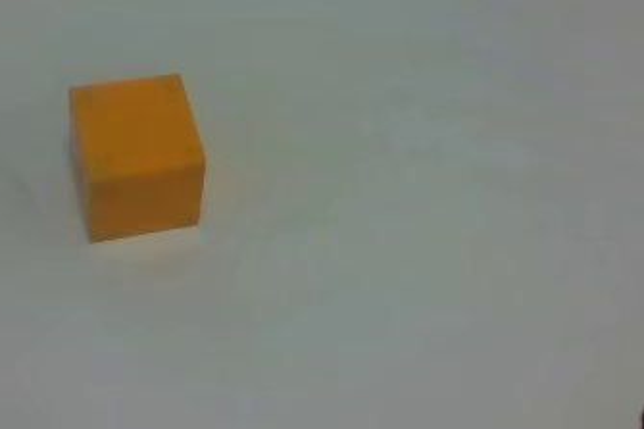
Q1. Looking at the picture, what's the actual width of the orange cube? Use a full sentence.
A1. To fit around the orange cube, the fingers should spread 0.044 meters.

